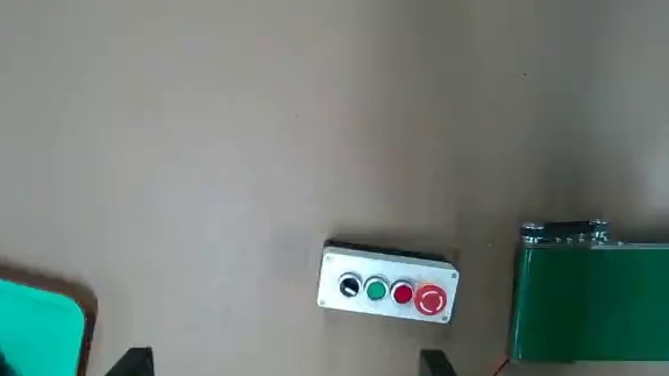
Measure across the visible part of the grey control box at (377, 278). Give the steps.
Real span ≈ 17.4 cm
Edge pixels: (318, 269), (456, 291)
Apparent span = √((456 - 318)² + (291 - 269)²) = 140 px
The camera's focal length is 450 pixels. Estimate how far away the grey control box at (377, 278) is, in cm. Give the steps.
Distance from the camera = focal length × real span / apparent span = 450 × 17.4 / 140 = 55.9 cm
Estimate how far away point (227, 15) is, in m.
0.567
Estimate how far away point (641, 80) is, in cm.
58.1
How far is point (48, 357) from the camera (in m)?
0.646
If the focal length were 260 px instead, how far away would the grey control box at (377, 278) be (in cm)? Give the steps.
Distance from the camera = focal length × real span / apparent span = 260 × 17.4 / 140 = 32.3 cm
